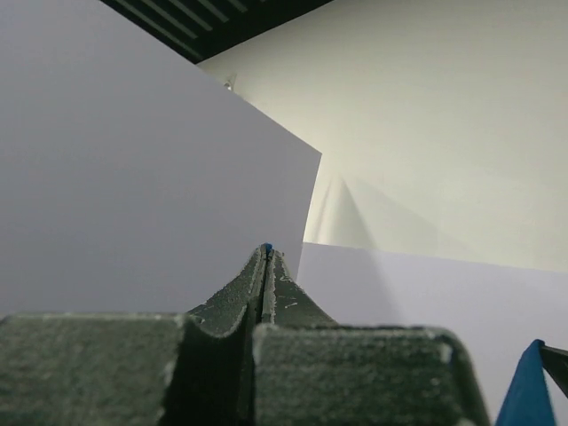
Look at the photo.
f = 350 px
Based on this photo, what's the distance between pixel (295,166) and pixel (170,297)?
(a) 58.0 cm
(b) 27.6 cm
=> a
How far is pixel (429,65) away from pixel (443,283)?
(a) 135.7 cm
(b) 73.4 cm
=> b
Distance of pixel (443,283) from the lens?
(a) 88.1 cm
(b) 43.2 cm
(c) 179.9 cm
=> a
